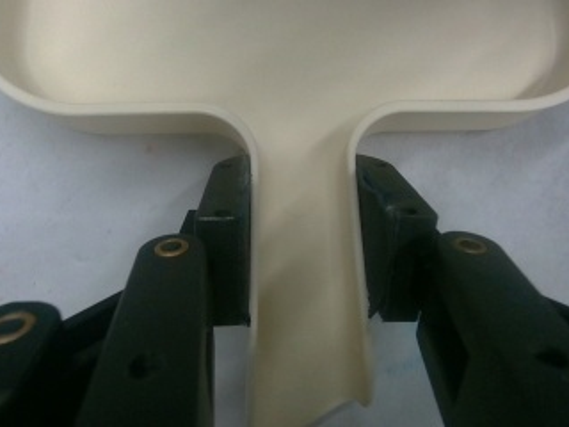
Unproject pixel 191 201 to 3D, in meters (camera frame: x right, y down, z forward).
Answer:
(-0.028, -0.003, 0.115)

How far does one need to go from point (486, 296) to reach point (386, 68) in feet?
0.25

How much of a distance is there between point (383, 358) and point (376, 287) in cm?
3.7

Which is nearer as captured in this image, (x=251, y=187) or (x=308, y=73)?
(x=251, y=187)

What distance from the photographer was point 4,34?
10.2 centimetres

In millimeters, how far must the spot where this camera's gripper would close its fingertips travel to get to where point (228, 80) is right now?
38

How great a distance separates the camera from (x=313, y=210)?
0.340 ft

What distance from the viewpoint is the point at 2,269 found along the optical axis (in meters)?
0.11

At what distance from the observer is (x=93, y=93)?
107mm

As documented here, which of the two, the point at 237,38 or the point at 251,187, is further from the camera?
the point at 237,38

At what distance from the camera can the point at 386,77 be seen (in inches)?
4.32

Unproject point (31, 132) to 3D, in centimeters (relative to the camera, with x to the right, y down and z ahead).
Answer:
(-7.8, -2.5, 11.8)

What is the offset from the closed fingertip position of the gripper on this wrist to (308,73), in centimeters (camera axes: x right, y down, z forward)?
(0.4, -3.5, 0.2)

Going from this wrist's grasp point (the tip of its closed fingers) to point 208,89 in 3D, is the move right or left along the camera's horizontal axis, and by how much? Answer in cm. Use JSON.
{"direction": "left", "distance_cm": 2.5}

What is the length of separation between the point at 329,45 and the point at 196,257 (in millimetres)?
78

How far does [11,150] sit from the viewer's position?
117 millimetres

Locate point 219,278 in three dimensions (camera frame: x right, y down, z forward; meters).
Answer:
(-0.012, 0.012, 0.073)

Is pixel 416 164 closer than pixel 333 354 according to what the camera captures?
No

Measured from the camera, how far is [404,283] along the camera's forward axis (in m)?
0.07

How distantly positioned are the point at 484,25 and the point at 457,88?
22 millimetres

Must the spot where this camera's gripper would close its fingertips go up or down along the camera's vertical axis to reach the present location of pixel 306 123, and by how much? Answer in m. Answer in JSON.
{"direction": "up", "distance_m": 0.020}

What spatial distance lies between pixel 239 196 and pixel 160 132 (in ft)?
0.13

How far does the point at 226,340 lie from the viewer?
3.92 inches

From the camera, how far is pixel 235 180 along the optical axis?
0.08 meters
